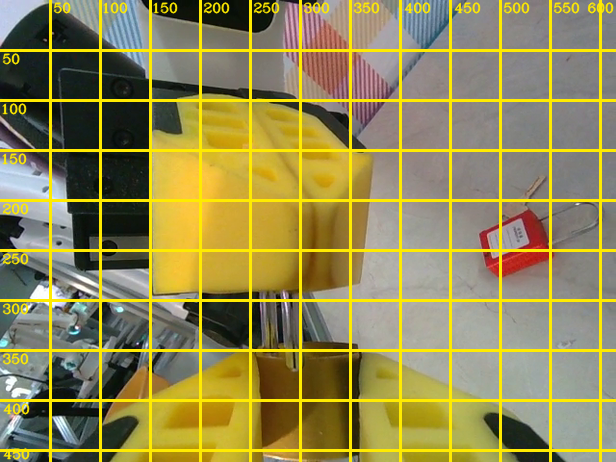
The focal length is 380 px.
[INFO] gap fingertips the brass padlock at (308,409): 1.1 cm.
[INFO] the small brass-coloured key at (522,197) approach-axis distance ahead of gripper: 25.0 cm.
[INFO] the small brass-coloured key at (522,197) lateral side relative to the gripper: Right.
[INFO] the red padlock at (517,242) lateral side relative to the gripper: Right.
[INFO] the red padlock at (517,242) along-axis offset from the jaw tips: 19.4 cm.
